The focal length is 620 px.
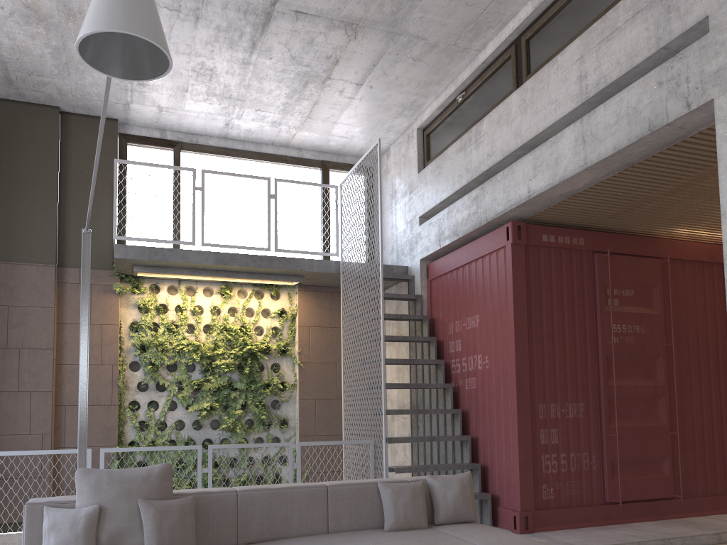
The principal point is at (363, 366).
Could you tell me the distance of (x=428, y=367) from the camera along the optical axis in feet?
25.3

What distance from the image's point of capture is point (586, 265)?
6.59m

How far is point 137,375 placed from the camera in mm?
7967

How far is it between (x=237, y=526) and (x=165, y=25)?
498 centimetres

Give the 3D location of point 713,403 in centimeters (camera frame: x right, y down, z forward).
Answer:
(399, 42, 709)

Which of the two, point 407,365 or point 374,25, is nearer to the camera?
point 374,25

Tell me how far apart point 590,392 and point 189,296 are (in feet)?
16.9

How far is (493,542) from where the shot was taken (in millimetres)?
3847

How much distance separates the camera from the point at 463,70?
700 centimetres

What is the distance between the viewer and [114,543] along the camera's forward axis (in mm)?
3625

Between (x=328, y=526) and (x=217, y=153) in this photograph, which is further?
(x=217, y=153)

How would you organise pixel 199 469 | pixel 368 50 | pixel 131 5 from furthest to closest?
pixel 368 50 → pixel 199 469 → pixel 131 5

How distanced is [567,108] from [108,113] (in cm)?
567

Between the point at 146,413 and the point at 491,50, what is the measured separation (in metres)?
5.84

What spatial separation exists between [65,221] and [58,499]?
5.05 meters

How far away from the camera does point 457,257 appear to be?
7.27 m

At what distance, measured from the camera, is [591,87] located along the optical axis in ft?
16.5

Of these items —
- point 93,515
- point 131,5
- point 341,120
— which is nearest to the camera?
point 131,5

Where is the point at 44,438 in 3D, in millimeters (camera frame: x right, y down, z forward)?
(-3747, 853, 7309)

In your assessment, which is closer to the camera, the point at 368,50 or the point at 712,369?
the point at 368,50

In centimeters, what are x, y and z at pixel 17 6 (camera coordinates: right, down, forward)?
(-323, -336, 581)

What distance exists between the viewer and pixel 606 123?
4.87m

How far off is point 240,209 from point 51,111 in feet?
8.29
